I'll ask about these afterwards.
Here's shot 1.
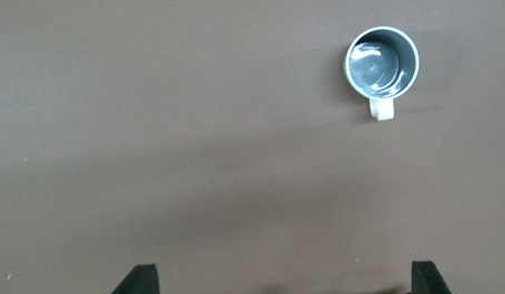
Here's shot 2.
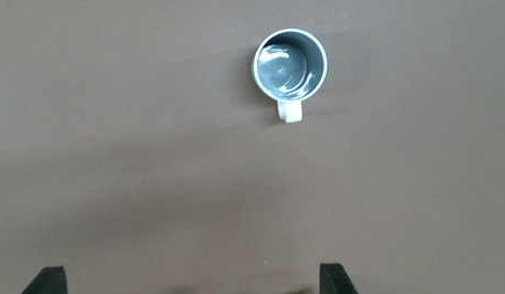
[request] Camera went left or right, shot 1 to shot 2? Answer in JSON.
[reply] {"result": "right"}
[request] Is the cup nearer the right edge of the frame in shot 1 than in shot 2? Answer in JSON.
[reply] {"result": "yes"}
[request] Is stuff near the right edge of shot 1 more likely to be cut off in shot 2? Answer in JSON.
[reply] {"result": "no"}
